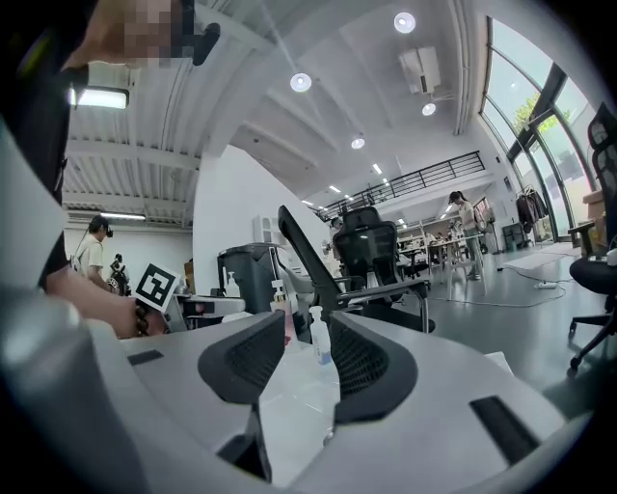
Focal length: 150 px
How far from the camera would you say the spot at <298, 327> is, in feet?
4.9
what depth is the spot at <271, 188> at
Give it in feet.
11.5
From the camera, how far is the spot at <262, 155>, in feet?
19.6
